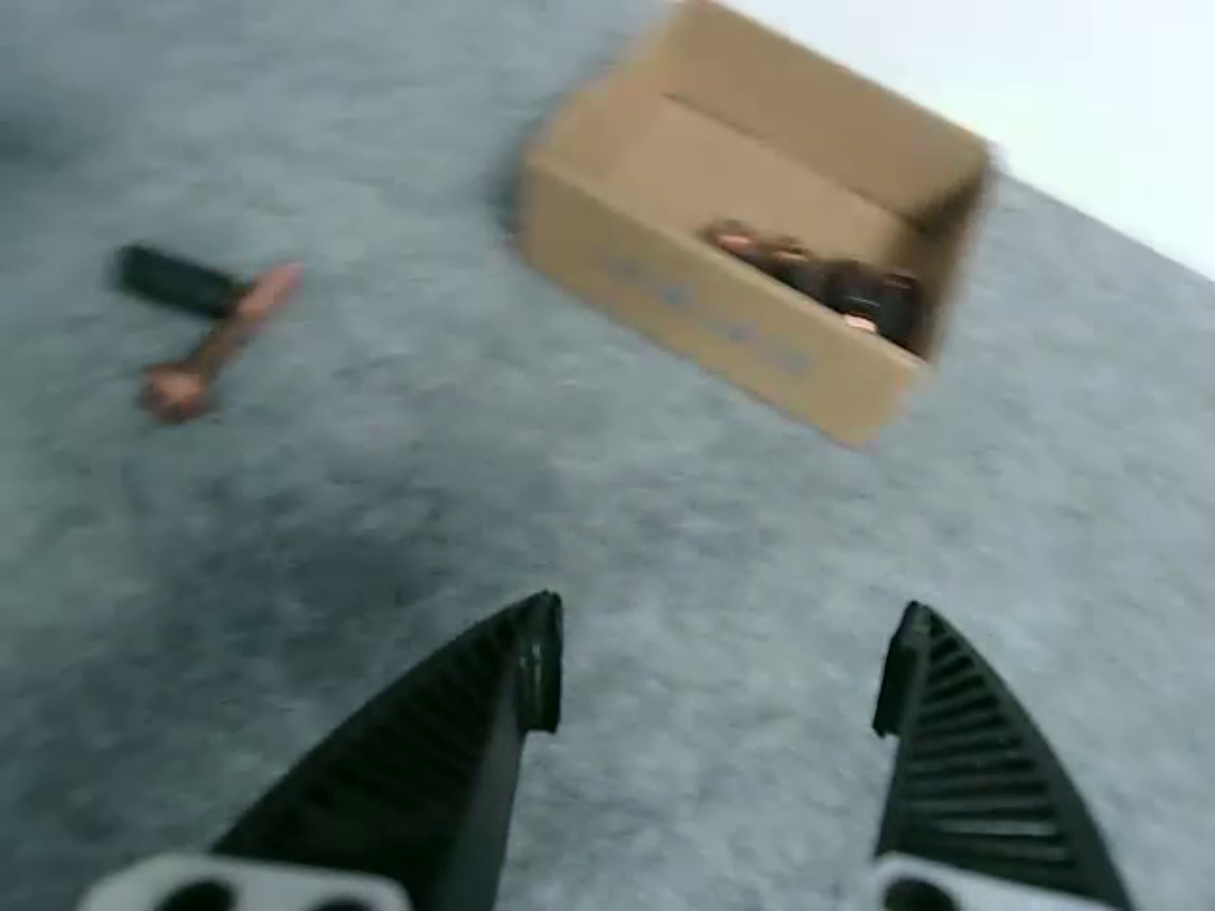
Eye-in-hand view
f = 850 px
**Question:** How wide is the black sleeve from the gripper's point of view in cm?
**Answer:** Roughly 1.7 cm

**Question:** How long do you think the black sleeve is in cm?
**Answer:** Roughly 3.9 cm

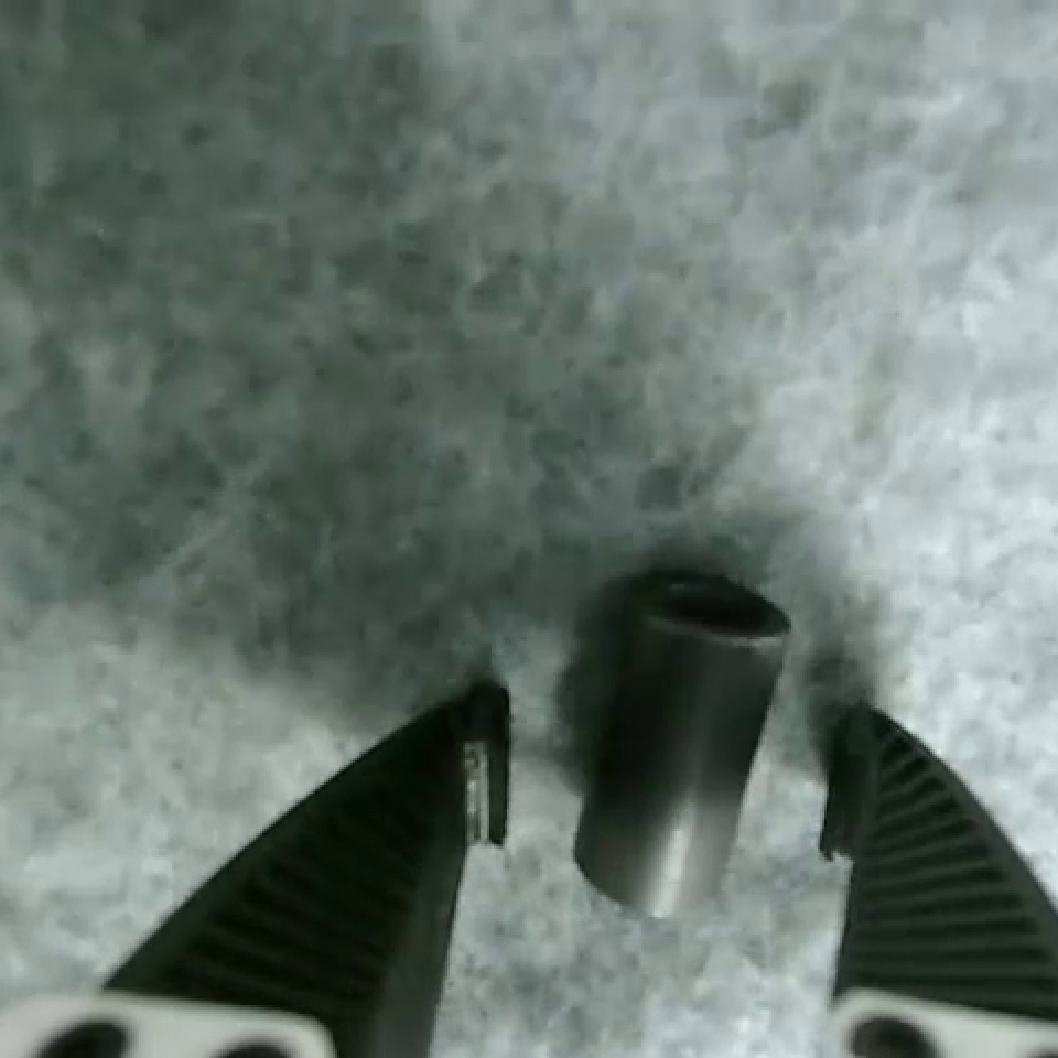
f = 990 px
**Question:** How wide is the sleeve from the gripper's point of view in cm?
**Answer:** Roughly 1.7 cm

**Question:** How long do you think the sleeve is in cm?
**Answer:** Roughly 3.6 cm

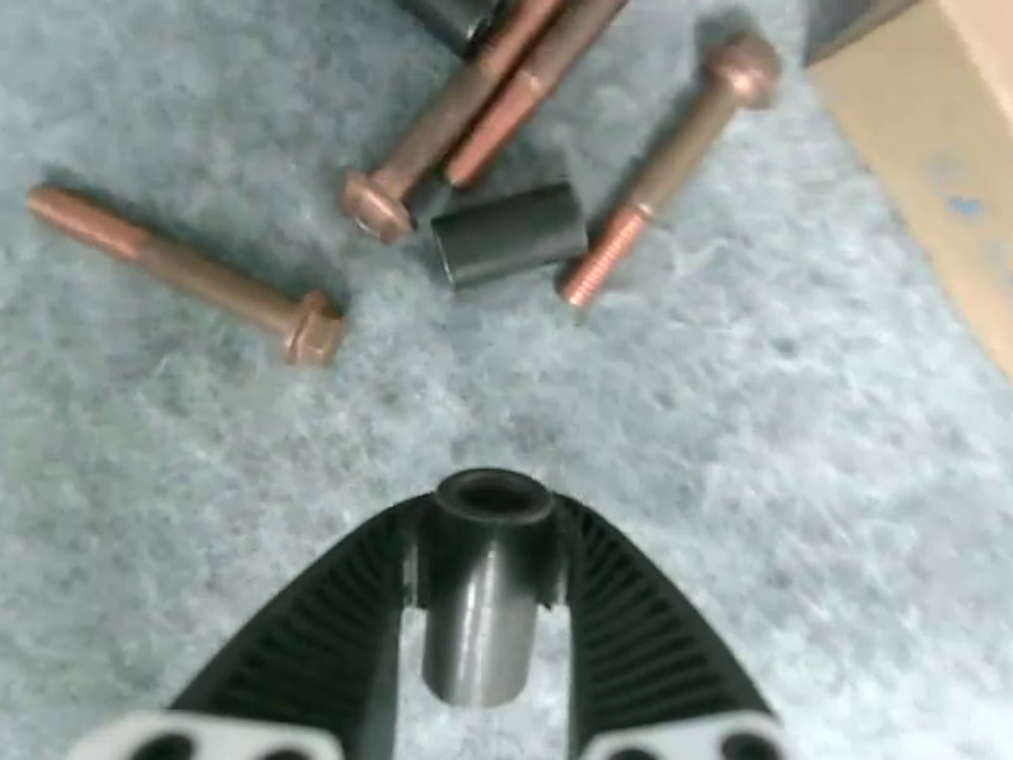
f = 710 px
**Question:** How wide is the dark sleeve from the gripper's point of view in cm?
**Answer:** Roughly 2.1 cm

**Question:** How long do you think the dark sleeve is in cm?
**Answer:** Roughly 4.0 cm

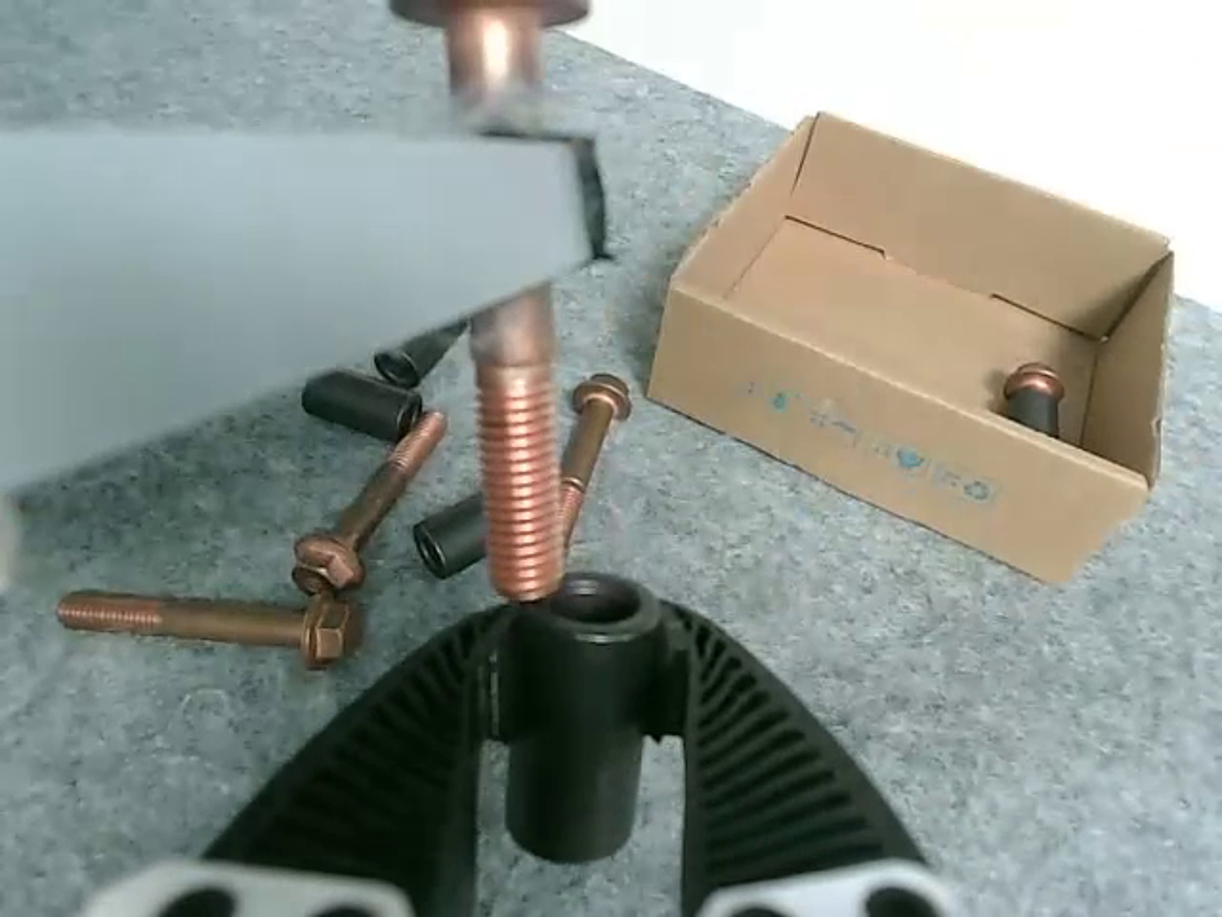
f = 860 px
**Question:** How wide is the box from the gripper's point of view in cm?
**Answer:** Roughly 15.9 cm

